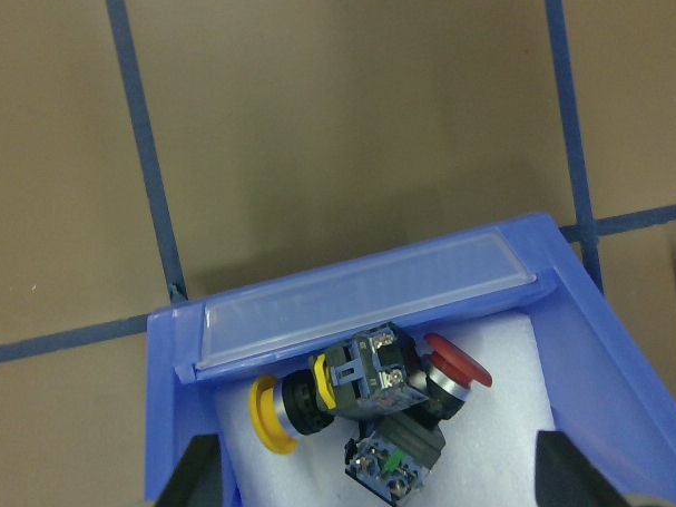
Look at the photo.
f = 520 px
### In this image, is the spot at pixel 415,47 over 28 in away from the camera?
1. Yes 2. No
2.

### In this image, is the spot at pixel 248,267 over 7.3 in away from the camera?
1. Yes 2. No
1.

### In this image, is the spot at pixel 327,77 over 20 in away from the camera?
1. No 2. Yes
1.

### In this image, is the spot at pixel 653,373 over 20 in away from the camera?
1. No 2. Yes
1.

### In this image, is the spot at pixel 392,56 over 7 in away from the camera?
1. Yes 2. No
1.

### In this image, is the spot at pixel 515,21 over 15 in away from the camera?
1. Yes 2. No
2.

